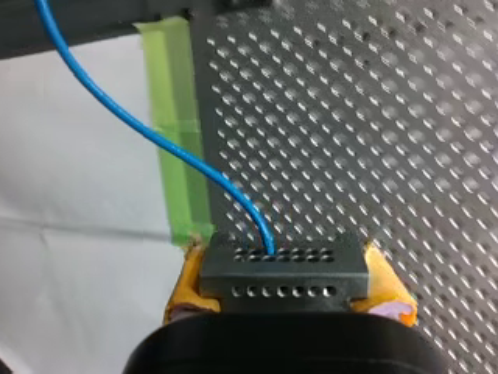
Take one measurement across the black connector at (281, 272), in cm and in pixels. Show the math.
Physical size: about 3.9 cm
Edges: (201, 273), (367, 272)
Size in the image = sqrt((367 - 201)^2 + (273 - 272)^2) = 166 px
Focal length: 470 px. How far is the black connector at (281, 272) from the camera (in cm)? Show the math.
Depth = focal length * physical size / size in the image = 470 * 3.9 / 166 = 11.0 cm
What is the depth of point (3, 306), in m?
0.633
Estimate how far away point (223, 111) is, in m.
0.421
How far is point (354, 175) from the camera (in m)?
0.391
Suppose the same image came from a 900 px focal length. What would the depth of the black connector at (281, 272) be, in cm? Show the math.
Depth = focal length * physical size / size in the image = 900 * 3.9 / 166 = 21.1 cm
